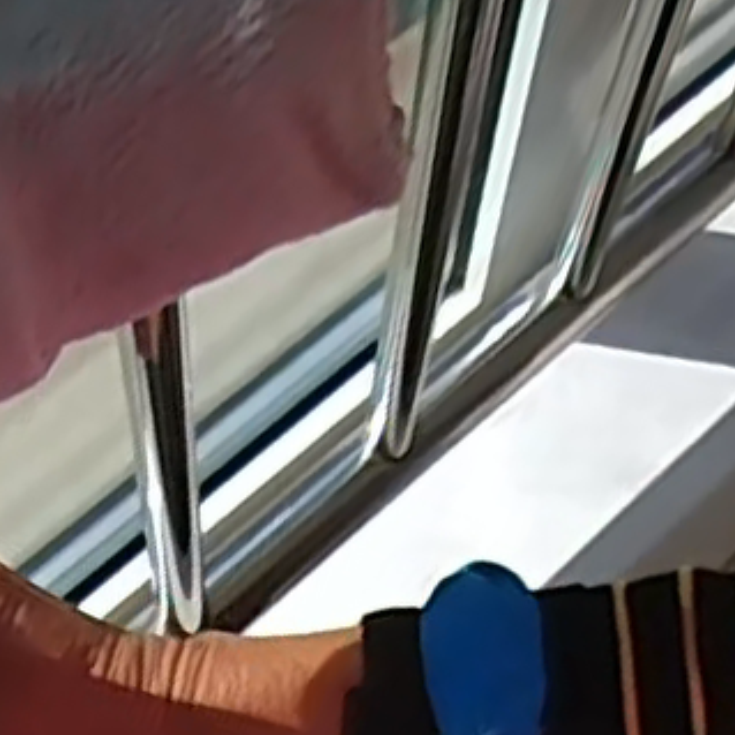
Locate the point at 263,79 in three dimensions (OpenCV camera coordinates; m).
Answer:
(-0.022, -0.060, 0.300)

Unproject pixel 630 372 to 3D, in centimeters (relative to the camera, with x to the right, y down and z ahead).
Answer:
(14.7, 0.3, 83.1)

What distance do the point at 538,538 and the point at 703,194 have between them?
0.655 feet

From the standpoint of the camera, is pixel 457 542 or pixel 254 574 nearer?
pixel 254 574

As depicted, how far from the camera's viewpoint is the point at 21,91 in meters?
0.277

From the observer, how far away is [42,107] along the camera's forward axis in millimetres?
278

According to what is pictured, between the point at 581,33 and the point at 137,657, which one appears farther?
the point at 581,33

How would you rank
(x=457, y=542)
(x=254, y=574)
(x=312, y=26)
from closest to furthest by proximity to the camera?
(x=312, y=26)
(x=254, y=574)
(x=457, y=542)

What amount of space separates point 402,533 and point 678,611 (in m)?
0.351

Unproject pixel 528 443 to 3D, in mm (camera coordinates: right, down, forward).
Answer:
(88, 42, 801)

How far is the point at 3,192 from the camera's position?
27.8 centimetres

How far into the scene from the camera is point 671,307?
2.804 ft

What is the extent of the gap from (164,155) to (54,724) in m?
0.194

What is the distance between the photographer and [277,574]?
25.44 inches

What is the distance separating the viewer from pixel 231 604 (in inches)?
24.66

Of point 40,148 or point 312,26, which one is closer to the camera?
point 40,148

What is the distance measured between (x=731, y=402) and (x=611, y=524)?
10.1 cm

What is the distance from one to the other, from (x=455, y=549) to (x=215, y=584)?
190mm

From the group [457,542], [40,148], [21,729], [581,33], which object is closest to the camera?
[40,148]

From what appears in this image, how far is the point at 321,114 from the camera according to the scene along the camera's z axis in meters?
0.317

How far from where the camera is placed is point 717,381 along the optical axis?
0.838 m

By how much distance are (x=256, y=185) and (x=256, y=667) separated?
0.174m

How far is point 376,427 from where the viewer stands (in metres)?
0.674
